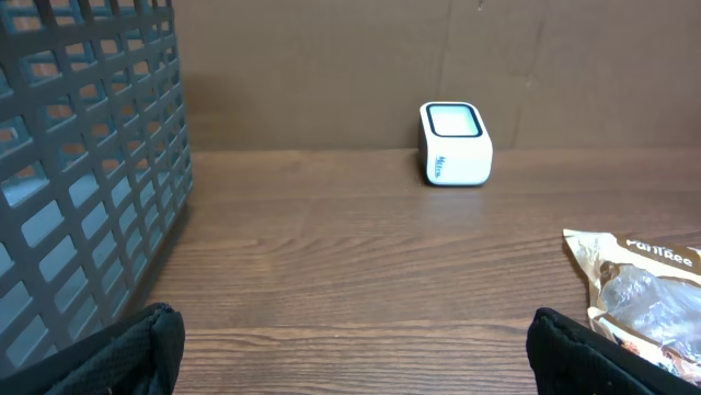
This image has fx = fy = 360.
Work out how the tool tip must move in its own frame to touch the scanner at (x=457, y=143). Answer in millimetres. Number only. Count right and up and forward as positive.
[+143, -73, +396]

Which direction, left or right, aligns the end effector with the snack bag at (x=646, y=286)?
right

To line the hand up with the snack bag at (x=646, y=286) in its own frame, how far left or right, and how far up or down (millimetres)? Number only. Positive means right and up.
[+235, -113]

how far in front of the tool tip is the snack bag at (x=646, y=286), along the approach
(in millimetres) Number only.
150

